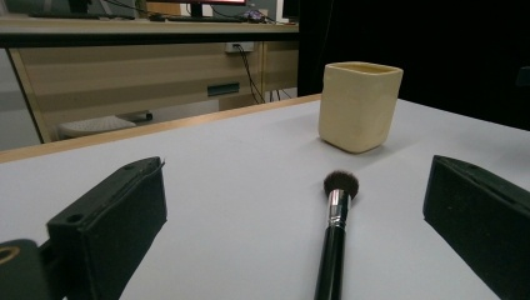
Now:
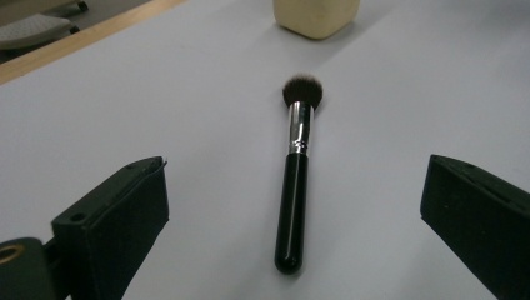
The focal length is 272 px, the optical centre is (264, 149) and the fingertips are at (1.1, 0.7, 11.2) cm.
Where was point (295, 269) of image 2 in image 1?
out of view
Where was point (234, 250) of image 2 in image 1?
out of view
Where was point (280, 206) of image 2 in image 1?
[319, 269]
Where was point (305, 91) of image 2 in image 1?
[344, 182]
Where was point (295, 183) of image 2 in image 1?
[334, 249]
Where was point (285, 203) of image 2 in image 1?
[324, 264]
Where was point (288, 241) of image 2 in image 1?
[326, 298]
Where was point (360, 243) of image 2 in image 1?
out of view
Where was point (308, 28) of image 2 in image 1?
[345, 142]
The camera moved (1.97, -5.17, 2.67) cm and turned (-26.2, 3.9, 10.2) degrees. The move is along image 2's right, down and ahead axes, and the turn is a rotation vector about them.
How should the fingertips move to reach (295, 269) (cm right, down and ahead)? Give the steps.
Match in image 1: out of view, so can't triangulate
Estimated depth: about 15.2 cm
Right of the camera = (x - centre x) * depth / focal length = (295 - 264) * 15.2 / 272 = 1.7 cm
Down from the camera = (y - centre y) * depth / focal length = (269 - 149) * 15.2 / 272 = 6.7 cm
From the fingertips = (right, down, depth) - fingertips = (1.7, 6.7, 15.2) - (1.1, 0.7, 11.2) = (0.6, 6.0, 4.0) cm
If I closed now, would that point be between the fingertips? no
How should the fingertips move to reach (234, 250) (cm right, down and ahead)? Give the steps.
Match in image 1: out of view, so can't triangulate
Estimated depth: about 16.7 cm
Right of the camera = (x - centre x) * depth / focal length = (234 - 264) * 16.7 / 272 = -1.8 cm
Down from the camera = (y - centre y) * depth / focal length = (250 - 149) * 16.7 / 272 = 6.2 cm
From the fingertips = (right, down, depth) - fingertips = (-1.8, 6.2, 16.7) - (1.1, 0.7, 11.2) = (-2.9, 5.5, 5.5) cm
If I closed now, would that point be between the fingertips? no
